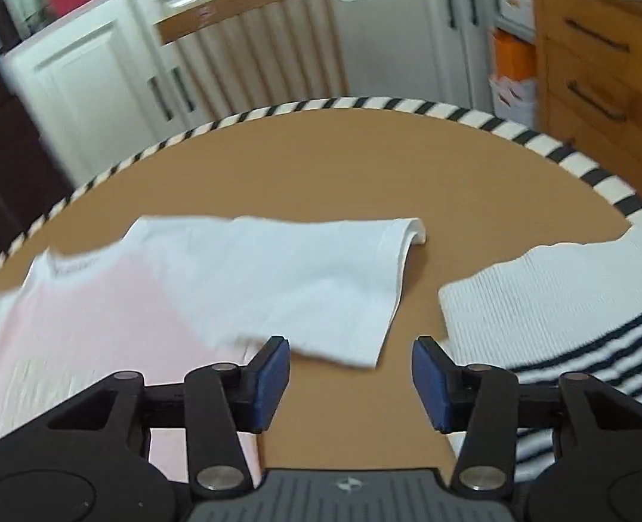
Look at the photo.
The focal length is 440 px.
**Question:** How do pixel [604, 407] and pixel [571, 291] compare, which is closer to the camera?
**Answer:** pixel [604, 407]

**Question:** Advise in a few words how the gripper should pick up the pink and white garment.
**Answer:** Pinch a fabric edge and lift gently.

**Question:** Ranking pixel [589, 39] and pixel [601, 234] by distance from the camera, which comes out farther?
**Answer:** pixel [589, 39]

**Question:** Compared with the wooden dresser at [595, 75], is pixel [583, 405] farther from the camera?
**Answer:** No

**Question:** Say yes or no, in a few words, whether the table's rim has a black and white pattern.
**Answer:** Yes, it does.

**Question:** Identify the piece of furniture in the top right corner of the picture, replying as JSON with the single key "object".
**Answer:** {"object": "wooden dresser"}

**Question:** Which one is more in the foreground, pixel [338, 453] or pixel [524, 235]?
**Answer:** pixel [338, 453]

